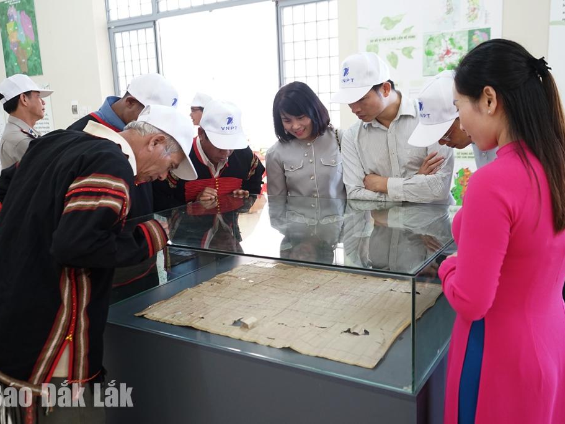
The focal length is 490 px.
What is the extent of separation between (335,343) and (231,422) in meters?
0.43

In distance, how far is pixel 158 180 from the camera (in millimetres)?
2473

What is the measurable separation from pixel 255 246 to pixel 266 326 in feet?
0.82

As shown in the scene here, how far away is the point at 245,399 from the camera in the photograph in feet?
4.73

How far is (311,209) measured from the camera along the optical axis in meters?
2.09

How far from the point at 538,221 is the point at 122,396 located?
145 cm

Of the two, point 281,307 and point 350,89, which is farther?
point 350,89

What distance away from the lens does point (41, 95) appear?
383cm

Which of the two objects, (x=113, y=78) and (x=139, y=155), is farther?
(x=113, y=78)

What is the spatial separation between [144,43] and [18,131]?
3.39 meters

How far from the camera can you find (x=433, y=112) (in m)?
1.65

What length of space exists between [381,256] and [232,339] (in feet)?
1.73

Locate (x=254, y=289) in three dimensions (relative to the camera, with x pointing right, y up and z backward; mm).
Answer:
(-103, -287, -1817)

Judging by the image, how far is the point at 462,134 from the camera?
1.68 meters

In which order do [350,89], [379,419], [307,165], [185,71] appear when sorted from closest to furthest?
[379,419] → [350,89] → [307,165] → [185,71]

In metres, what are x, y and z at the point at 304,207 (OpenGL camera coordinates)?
(0.10, 0.02, -2.14)

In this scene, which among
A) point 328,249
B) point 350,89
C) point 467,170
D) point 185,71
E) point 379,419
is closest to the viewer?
point 379,419

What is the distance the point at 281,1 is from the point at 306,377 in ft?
15.8

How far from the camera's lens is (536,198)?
3.19 feet

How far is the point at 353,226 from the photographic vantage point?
1.74 m

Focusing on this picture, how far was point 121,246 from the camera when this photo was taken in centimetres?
130

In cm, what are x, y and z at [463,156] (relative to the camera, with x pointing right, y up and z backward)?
(159, 48, -429)

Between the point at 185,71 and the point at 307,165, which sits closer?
the point at 307,165
